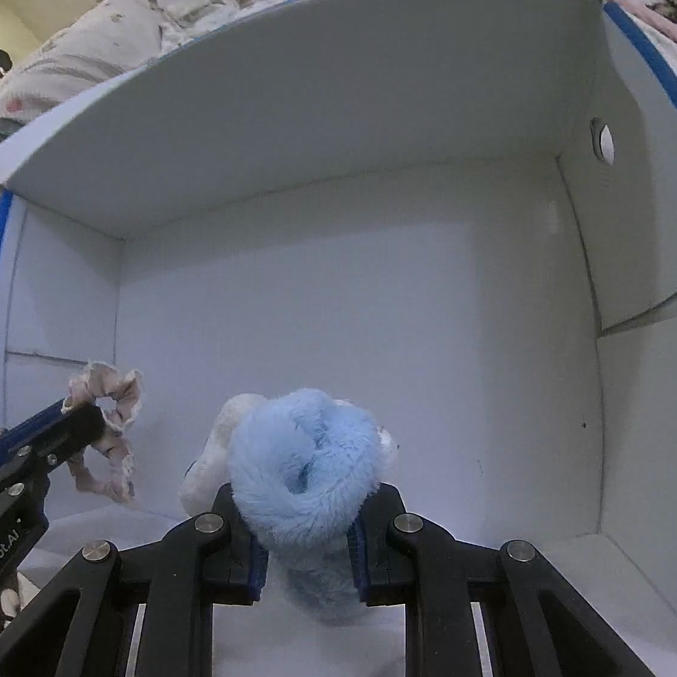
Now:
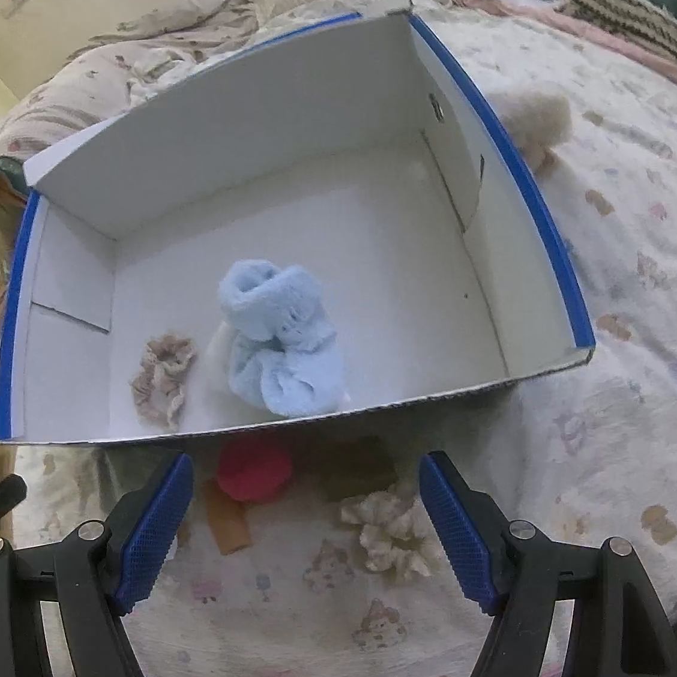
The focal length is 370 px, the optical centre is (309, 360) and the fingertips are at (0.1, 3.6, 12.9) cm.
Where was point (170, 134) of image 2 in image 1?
[199, 108]
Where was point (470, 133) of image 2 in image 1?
out of view
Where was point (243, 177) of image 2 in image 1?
[302, 175]
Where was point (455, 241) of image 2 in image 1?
[586, 345]
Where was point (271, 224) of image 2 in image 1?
[338, 259]
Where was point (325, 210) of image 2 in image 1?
[412, 251]
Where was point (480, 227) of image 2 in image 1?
[637, 357]
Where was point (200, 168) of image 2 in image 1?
[243, 158]
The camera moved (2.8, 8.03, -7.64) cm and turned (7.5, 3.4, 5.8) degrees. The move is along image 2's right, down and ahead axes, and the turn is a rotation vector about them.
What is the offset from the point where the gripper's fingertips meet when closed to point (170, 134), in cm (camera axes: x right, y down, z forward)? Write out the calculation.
Same point in image 1: (199, 108)
Lens distortion: too large to triangulate
Estimated depth: about 23.2 cm
Right of the camera: about -10.7 cm
Down from the camera: about -17.5 cm
From the fingertips = (right, down, depth) - fingertips = (-10.7, -17.5, 23.2) - (0.1, 3.6, 12.9) = (-10.8, -21.1, 10.3) cm
If I closed now, would that point be between the fingertips? no
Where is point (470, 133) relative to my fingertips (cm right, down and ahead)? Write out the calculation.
Same point in image 1: out of view, so can't triangulate
Estimated depth: about 15.7 cm
Right of the camera: about 8.6 cm
Down from the camera: about -12.2 cm
From the fingertips = (right, down, depth) - fingertips = (8.6, -12.2, 15.7) - (0.1, 3.6, 12.9) = (8.5, -15.8, 2.8) cm
If I closed now, would that point be between the fingertips? no
